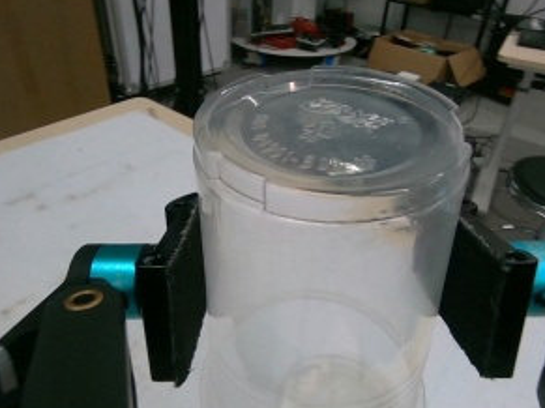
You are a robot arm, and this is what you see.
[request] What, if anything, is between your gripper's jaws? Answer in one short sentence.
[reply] A clear plastic container with raised lettering on its top end is between my black jaws.
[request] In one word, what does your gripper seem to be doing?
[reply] Grasping
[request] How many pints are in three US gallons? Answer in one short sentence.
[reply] Three US gallons contain 24 US pints.
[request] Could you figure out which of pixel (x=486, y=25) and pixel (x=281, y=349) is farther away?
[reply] pixel (x=486, y=25)
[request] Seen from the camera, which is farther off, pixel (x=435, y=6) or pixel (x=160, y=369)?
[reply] pixel (x=435, y=6)
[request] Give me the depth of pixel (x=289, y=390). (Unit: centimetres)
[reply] about 8.4 cm
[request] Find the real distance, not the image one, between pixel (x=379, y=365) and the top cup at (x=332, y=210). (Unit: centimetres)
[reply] about 3.8 cm
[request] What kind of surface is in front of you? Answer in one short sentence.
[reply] It's a white tabletop with a light tan edge, in a cluttered room.
